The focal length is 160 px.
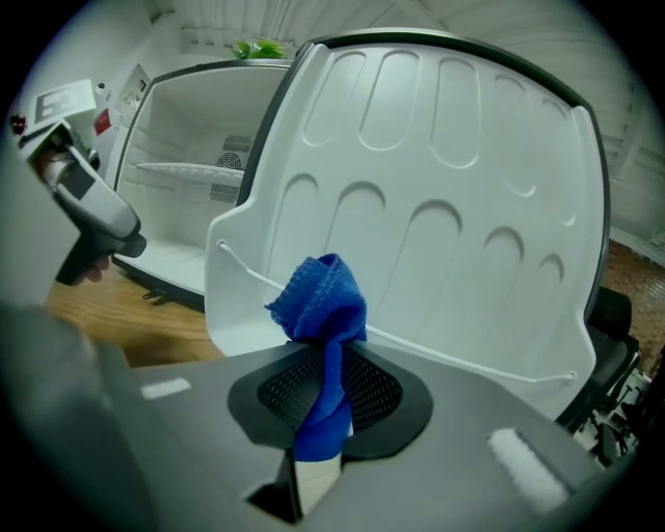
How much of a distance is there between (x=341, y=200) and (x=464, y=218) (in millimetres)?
96

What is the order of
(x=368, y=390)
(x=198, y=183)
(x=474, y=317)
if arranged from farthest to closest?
1. (x=198, y=183)
2. (x=474, y=317)
3. (x=368, y=390)

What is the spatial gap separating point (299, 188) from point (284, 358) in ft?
0.455

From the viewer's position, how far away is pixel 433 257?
10.3cm

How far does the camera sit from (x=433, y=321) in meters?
0.106

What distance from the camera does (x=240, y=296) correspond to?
15.0 centimetres

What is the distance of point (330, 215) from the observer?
5.13 inches

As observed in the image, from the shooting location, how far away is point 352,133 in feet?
0.378

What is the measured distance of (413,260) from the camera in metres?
0.109

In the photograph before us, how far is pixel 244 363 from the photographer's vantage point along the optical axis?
2.43 inches

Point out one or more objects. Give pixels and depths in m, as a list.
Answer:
- bunched blue cloth [320,313]: 0.095 m
- white inner liner [447,197]: 0.095 m

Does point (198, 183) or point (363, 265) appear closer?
point (363, 265)

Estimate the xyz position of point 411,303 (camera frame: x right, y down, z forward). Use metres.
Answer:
(0.059, 0.032, 0.112)

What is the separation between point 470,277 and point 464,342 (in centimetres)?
5.3

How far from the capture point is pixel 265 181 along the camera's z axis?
0.446 feet

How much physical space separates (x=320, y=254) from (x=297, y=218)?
0.041 metres

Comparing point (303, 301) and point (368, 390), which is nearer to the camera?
point (368, 390)

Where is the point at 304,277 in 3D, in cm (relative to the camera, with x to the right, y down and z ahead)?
(-1.9, 1.0, 9.9)
